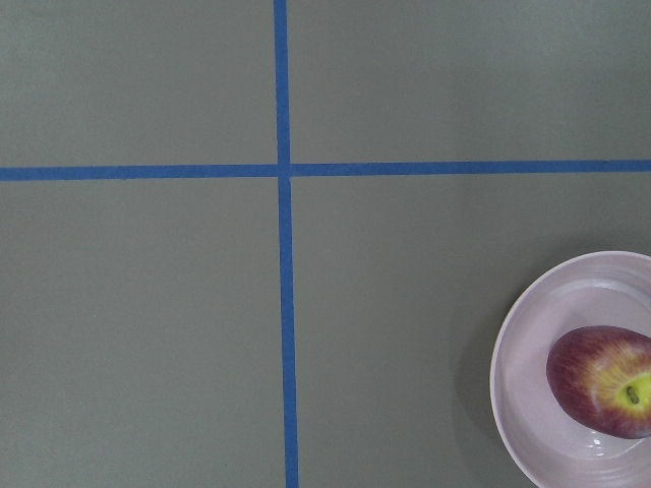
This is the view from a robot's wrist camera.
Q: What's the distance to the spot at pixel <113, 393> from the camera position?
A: 36.5 cm
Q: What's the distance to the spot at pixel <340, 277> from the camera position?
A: 37.9 cm
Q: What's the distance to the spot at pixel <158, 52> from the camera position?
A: 37.4 cm
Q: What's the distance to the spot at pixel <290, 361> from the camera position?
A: 37.5 cm
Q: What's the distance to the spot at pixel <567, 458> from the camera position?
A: 37.8 cm
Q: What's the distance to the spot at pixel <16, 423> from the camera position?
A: 36.0 cm
